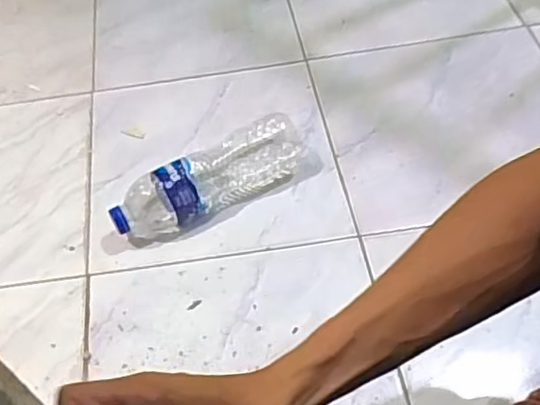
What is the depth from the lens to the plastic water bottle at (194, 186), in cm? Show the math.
Edges: (115, 230), (300, 137)
True span across the line of sight ≈ 23.6 cm
Span in the image = √((300 - 115)² + (230 - 137)²) = 207 px
Focal length ≈ 600 px
Distance from the camera = focal length · true span / span in the image = 600 · 23.6 / 207 = 68.4 cm
